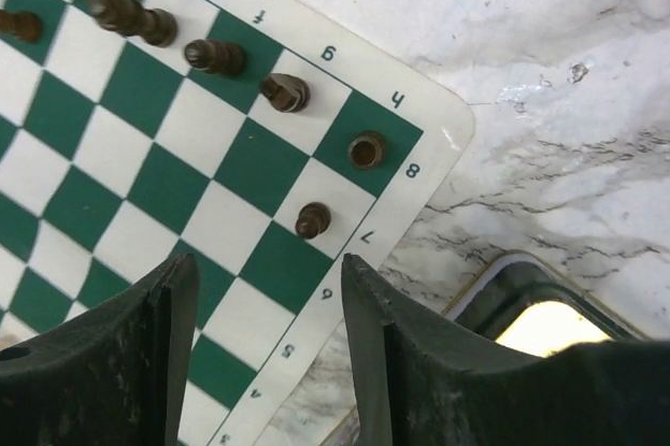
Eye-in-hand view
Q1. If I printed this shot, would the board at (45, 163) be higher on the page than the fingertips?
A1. yes

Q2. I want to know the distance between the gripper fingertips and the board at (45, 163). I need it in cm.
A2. 17.4 cm

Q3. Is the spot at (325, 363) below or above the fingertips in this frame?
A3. below

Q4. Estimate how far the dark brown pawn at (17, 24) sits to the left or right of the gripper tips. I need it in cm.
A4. 12.9 cm to the left

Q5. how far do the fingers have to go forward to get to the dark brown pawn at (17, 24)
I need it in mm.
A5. 138 mm

